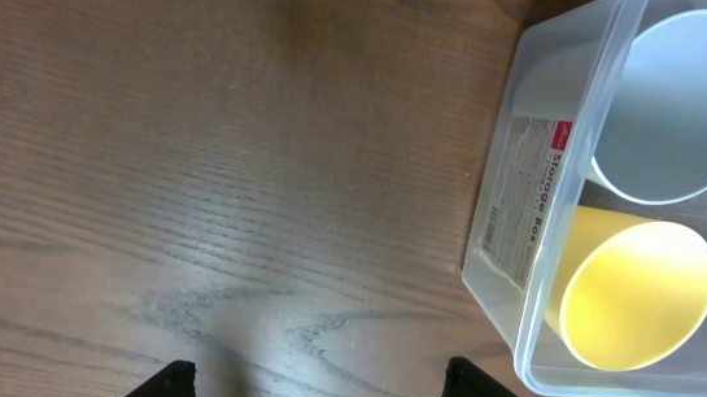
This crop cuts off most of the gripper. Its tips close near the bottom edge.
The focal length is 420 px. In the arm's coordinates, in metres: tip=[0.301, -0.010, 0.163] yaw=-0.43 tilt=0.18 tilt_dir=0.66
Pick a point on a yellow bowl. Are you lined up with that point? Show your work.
Yellow bowl: at (635, 288)
Going straight down, the gripper lands at: (285, 201)
Error right in the picture ≈ 0.183 m
Error up in the picture ≈ -0.033 m
Picture right, in the arm's axes = (cos(yaw), sin(yaw)) = (cos(-0.43), sin(-0.43)) = (0.909, -0.417)
Picture up, in the arm's axes = (-sin(yaw), cos(yaw)) = (0.417, 0.909)
Move = error right × picture right + error up × picture up = 0.183 × (0.909, -0.417) + (-0.033) × (0.417, 0.909) = (0.153, -0.106) m
Goal = tip + move = (0.301, -0.010) + (0.153, -0.106) = (0.454, -0.116) m
Length of the move = √(0.153² + (-0.106)²) = 0.186 m
Lined up (within 0.02 m)? 0.186 ≥ 0.02, so no
